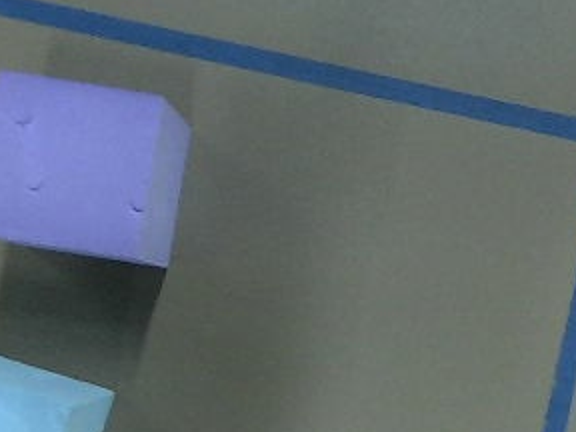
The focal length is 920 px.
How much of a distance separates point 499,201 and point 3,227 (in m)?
0.197

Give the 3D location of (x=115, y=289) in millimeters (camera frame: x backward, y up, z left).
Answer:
(-395, -31, 72)

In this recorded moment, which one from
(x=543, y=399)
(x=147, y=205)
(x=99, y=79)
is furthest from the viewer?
(x=99, y=79)

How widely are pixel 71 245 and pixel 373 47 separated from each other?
15.3cm

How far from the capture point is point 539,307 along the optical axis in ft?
1.256

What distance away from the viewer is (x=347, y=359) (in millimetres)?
386

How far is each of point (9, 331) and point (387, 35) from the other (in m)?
0.202

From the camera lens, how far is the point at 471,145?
39.2cm

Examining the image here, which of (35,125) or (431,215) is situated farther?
(431,215)

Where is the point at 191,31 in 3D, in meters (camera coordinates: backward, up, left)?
(-0.404, 0.078, 0.041)

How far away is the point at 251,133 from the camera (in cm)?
39.8

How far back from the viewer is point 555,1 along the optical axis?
15.57 inches

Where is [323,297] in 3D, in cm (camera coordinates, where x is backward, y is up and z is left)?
(-38.9, -3.4, -1.5)

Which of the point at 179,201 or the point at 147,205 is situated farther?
the point at 179,201

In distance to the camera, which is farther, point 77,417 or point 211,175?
point 211,175

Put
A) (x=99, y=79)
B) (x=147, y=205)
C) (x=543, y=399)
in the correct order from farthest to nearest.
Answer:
1. (x=99, y=79)
2. (x=543, y=399)
3. (x=147, y=205)

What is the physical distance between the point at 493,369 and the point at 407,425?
4.4cm

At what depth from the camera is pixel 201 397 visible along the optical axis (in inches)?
15.29

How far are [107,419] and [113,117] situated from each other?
131 mm

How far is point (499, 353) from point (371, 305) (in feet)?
0.191

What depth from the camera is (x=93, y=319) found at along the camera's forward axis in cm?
39.4

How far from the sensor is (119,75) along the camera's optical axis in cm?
40.4

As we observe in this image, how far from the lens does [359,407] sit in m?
0.384
